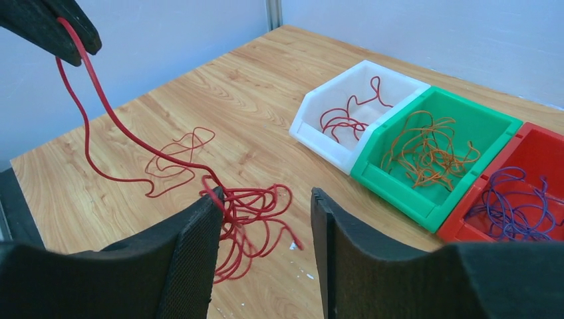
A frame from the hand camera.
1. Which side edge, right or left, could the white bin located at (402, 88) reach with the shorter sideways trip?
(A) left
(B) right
B
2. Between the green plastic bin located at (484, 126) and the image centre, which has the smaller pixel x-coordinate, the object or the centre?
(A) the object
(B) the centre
B
